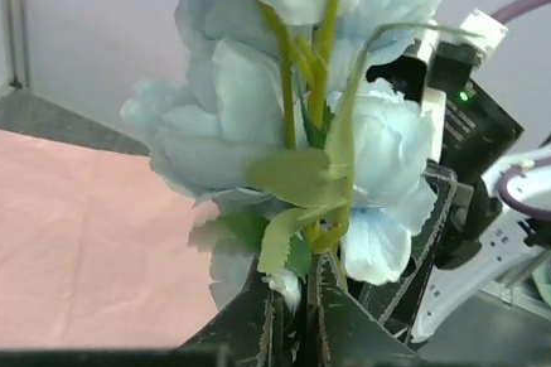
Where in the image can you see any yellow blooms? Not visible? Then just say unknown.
unknown
